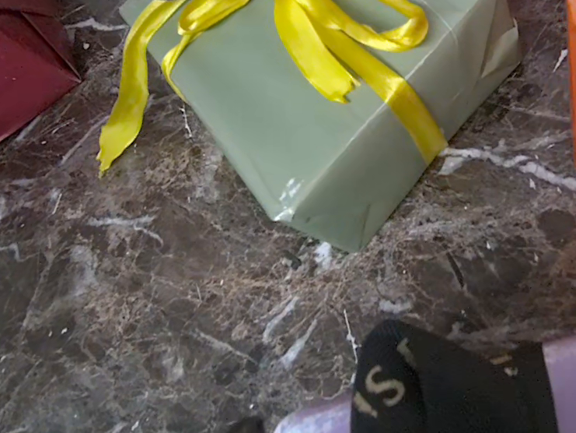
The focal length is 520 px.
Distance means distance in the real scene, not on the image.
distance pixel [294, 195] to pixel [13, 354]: 0.215 m
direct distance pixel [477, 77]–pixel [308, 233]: 0.099 m
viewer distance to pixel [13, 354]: 0.351 m
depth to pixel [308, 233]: 0.223 m
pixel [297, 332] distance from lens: 0.263 m
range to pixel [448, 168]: 0.248 m
